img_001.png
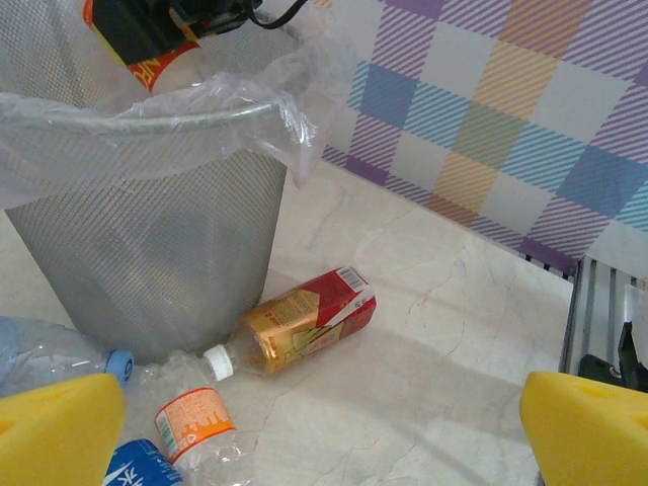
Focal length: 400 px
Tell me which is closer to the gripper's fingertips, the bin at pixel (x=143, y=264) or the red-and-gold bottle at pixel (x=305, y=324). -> the bin
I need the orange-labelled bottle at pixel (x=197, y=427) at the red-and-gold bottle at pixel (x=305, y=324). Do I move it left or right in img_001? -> right
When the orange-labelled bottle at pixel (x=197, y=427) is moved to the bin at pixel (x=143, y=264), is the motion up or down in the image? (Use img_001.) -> up
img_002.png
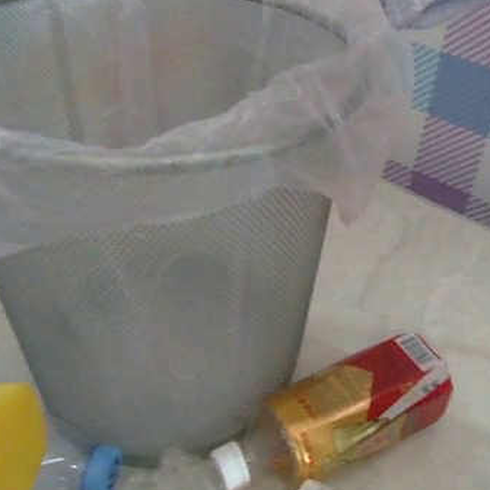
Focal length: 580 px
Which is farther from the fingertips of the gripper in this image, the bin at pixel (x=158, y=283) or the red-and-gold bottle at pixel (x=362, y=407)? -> the red-and-gold bottle
